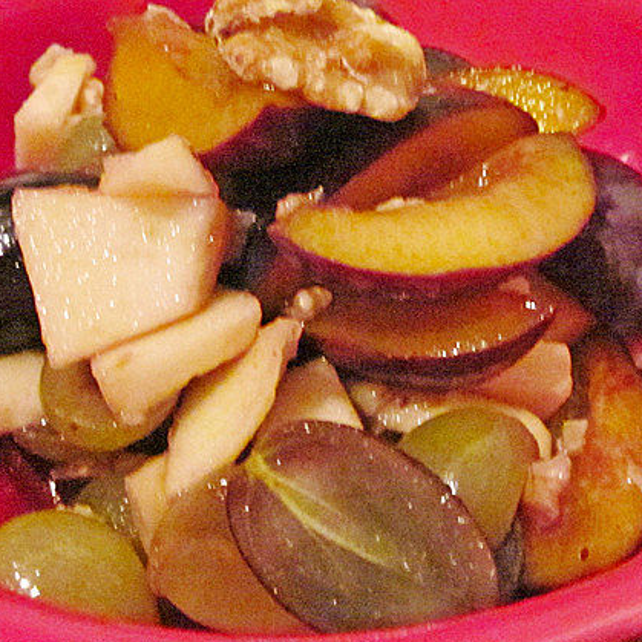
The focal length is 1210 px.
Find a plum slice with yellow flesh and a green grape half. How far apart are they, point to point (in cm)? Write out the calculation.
Plum slice with yellow flesh: at (451, 224), depth ≈ 15.7 cm
Green grape half: at (68, 564), depth ≈ 14.5 cm
Gap in the image plane ≈ 6.2 cm
Depth gap = 15.7 - 14.5 = 1.2 cm
Straight-line distance = √(gap in the image plane² + depth gap²) = √(6.2² + 1.2²) = 6.3 cm
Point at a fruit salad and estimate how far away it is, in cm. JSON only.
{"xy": [298, 325], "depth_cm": 15.8}
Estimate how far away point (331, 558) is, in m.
0.140
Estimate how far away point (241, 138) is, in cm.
16.7
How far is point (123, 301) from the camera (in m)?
0.153
